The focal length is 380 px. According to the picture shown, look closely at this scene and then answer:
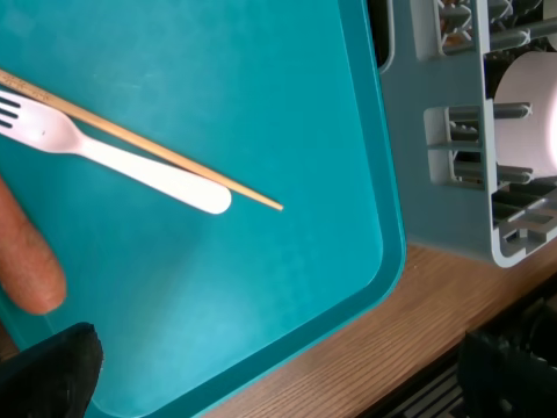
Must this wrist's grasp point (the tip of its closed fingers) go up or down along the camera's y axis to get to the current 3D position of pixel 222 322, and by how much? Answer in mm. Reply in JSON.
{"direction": "down", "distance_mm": 55}

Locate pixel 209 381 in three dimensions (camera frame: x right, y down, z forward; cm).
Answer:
(-5.5, 13.7, 29.9)

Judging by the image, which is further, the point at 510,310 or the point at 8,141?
the point at 510,310

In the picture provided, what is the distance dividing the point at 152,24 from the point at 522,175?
29.4cm

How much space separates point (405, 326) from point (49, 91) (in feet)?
1.25

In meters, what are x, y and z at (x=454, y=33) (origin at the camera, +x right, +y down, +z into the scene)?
(0.119, -0.119, 0.252)

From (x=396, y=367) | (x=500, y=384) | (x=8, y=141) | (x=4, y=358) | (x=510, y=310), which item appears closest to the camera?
(x=500, y=384)

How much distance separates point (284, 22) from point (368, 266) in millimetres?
223

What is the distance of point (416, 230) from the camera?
0.34 meters

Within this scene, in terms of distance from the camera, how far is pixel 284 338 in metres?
0.33

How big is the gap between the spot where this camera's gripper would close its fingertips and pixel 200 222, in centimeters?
18.7

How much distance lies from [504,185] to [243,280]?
298 millimetres

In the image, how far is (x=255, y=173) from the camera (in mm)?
286

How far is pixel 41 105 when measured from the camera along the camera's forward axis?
21.1 centimetres

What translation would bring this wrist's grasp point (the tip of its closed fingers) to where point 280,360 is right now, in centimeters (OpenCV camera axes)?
(0.2, 9.2, 21.8)

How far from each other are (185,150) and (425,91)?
181 millimetres

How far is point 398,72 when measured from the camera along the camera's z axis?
29.2 centimetres

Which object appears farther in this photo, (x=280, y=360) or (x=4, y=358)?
(x=280, y=360)

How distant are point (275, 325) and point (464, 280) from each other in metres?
0.25

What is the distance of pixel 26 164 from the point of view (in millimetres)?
217

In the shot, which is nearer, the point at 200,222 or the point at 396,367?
the point at 200,222

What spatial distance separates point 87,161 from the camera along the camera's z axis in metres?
0.23

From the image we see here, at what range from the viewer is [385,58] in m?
0.30

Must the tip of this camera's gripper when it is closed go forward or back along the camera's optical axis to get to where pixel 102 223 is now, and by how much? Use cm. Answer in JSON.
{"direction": "forward", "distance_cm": 14.7}

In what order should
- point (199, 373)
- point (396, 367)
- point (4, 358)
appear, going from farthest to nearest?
1. point (396, 367)
2. point (199, 373)
3. point (4, 358)

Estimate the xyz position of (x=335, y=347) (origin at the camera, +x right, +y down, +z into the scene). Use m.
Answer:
(0.055, 0.134, 0.363)

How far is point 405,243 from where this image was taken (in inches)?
13.90
